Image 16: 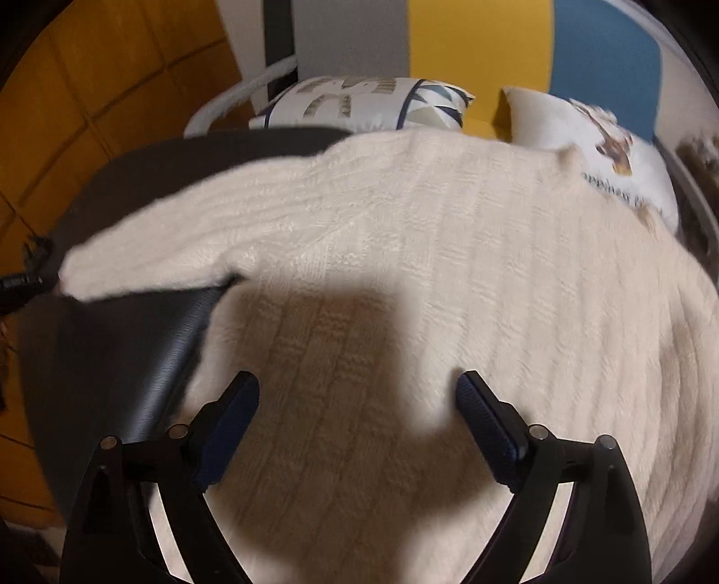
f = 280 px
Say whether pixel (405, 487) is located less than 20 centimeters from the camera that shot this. yes
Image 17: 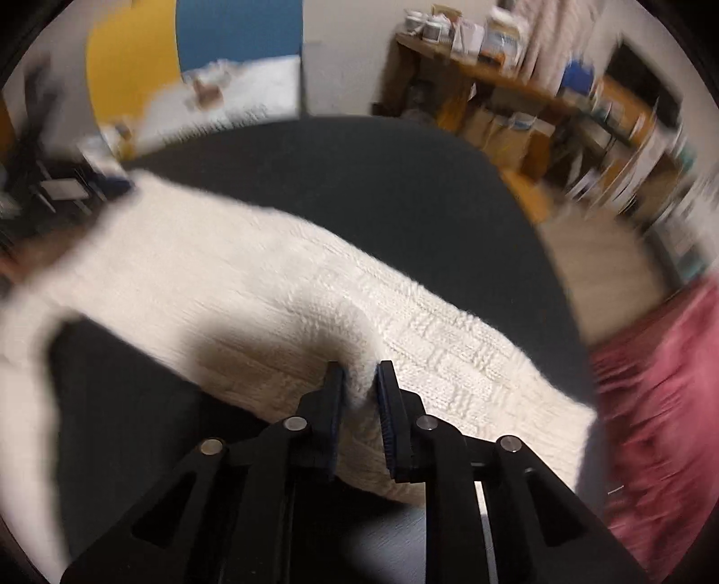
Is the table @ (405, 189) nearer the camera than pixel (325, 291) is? no
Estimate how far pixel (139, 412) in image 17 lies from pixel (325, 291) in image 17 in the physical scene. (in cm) 12.5
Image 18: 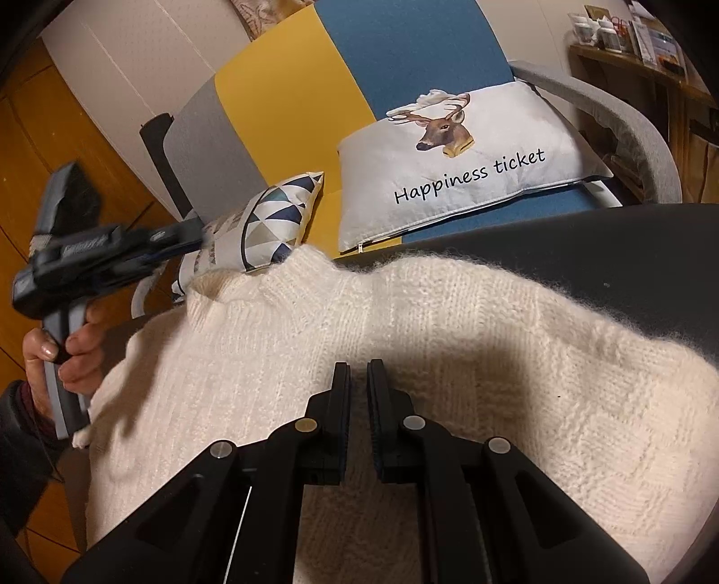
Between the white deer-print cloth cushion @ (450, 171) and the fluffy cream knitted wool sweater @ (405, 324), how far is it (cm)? 38.7
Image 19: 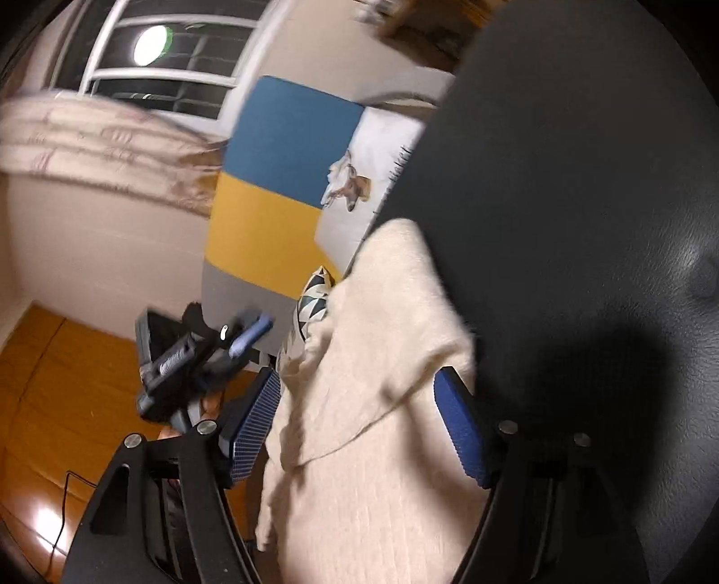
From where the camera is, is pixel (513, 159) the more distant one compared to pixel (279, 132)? no
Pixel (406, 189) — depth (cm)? 27.1
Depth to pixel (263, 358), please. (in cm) 122.9
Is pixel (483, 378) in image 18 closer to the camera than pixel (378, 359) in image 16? yes
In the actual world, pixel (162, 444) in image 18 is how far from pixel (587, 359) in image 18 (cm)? 26.1
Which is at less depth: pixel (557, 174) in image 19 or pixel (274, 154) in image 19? pixel (557, 174) in image 19
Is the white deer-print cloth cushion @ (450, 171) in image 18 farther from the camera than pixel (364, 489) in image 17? yes
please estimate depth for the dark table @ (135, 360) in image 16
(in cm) 15.6
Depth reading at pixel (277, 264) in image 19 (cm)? 97.4
